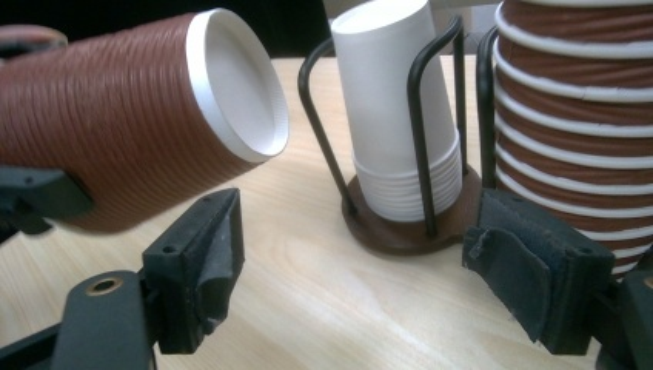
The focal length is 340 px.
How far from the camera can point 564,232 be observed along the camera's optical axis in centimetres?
6.4

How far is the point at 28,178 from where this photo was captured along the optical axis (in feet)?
0.415

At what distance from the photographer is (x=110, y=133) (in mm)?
120

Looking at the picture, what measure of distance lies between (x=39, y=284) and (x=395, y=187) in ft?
1.223

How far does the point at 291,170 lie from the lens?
1.161 feet

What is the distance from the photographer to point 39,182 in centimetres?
12.5

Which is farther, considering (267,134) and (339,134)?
(339,134)

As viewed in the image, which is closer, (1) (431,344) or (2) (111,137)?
(2) (111,137)

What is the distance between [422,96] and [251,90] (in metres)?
0.094

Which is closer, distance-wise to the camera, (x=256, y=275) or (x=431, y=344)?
(x=431, y=344)

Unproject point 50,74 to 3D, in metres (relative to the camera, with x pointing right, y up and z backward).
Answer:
(-0.102, 0.041, -0.123)

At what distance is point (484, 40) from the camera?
0.151 meters

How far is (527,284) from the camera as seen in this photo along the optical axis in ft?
0.231

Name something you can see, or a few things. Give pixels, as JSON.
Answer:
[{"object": "wire cup holder", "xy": [415, 108]}]

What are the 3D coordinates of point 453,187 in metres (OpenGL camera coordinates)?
(0.087, -0.001, -0.230)

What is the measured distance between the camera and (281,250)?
0.274m

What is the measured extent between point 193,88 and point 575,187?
5.79 inches

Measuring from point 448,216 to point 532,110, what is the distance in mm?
115
